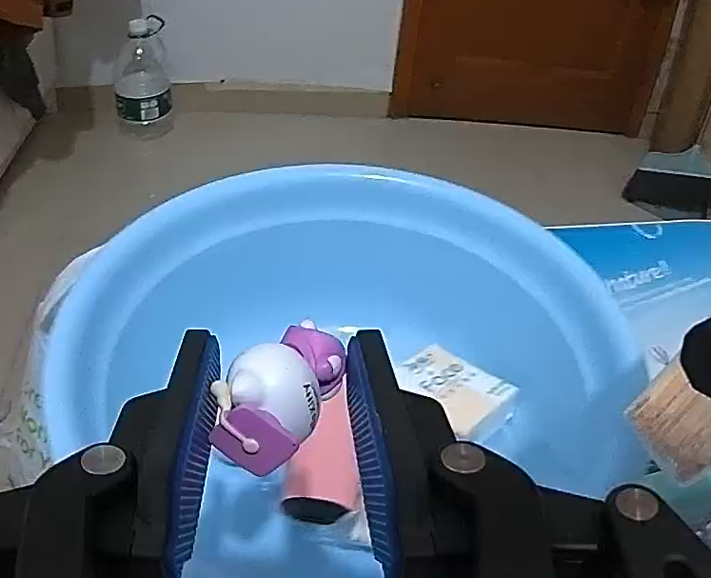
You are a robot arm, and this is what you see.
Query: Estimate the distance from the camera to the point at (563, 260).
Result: 293mm
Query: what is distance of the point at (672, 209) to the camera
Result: 1516mm
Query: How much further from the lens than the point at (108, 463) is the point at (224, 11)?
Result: 1359mm
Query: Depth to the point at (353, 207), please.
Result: 332mm
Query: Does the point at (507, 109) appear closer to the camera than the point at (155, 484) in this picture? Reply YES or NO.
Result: NO
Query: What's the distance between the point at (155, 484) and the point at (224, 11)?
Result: 1598mm
